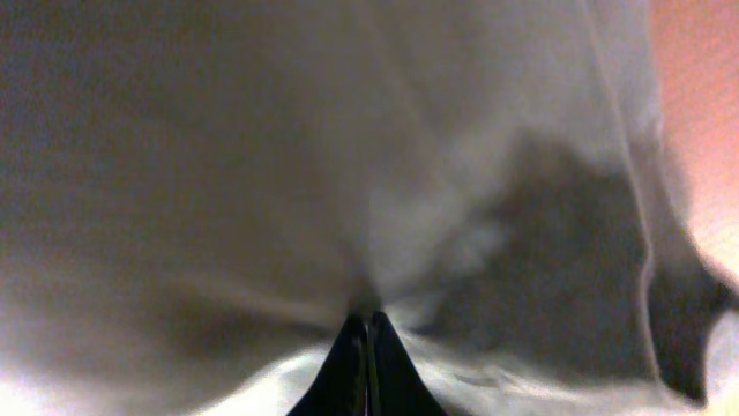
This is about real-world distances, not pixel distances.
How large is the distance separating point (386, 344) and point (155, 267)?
0.065m

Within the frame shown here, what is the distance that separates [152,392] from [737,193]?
0.586 feet

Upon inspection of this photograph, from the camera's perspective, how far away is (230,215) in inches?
3.83

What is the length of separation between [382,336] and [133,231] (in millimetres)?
67

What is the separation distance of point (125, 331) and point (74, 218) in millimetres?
33

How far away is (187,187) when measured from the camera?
0.093m

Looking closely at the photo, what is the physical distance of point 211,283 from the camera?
0.102 meters

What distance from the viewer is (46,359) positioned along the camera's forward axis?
0.097 metres

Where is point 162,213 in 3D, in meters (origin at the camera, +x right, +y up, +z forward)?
(-0.051, -0.002, 0.094)

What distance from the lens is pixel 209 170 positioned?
0.303 ft

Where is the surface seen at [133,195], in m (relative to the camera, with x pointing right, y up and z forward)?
(-0.057, 0.003, 0.091)

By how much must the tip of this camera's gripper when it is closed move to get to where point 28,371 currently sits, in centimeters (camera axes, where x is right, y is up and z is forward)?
(-8.7, -0.8, 0.2)

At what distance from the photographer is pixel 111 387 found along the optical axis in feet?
0.341

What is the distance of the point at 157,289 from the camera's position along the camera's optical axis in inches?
3.93

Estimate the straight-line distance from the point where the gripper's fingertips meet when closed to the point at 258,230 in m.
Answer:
0.041

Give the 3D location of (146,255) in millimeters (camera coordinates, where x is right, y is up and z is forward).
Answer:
(-57, -13, 97)

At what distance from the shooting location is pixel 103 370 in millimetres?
102

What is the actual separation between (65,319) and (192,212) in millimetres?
44

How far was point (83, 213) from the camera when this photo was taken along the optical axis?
0.090m

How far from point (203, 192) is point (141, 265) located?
2.6cm
